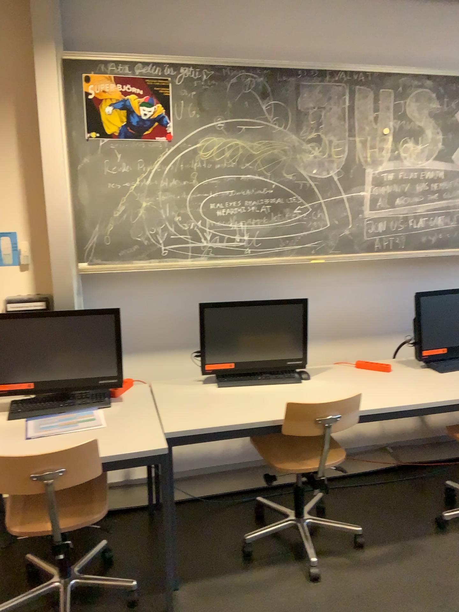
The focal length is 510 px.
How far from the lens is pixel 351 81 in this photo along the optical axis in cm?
274

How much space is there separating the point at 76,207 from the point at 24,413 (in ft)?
3.31

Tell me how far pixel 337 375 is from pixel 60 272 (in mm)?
1546

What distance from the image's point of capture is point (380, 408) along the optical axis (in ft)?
7.72

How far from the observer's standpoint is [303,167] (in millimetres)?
2758

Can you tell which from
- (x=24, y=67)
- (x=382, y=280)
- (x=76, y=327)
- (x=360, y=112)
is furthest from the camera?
(x=382, y=280)

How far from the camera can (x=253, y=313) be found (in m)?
2.65

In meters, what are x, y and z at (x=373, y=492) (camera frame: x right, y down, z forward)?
(0.83, 1.11, 2.91)

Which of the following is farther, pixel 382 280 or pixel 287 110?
pixel 382 280

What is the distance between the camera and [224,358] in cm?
268

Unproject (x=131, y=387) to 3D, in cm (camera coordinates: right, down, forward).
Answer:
(-50, 45, 260)

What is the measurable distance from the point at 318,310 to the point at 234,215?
882 millimetres

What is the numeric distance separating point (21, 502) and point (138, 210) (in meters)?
1.44

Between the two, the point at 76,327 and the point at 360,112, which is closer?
the point at 76,327

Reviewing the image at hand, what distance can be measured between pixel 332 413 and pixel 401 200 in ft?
4.57

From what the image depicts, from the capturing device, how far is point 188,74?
255 cm

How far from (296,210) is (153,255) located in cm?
82

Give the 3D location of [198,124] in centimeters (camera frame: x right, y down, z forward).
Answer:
(-15, -89, 259)

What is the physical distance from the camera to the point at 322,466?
2.39m

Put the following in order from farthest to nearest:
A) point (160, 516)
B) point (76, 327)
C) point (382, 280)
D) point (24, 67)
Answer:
point (382, 280) > point (24, 67) > point (76, 327) > point (160, 516)

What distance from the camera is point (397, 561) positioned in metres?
2.34

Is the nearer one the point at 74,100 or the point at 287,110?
the point at 74,100

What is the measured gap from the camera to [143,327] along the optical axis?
2932 millimetres
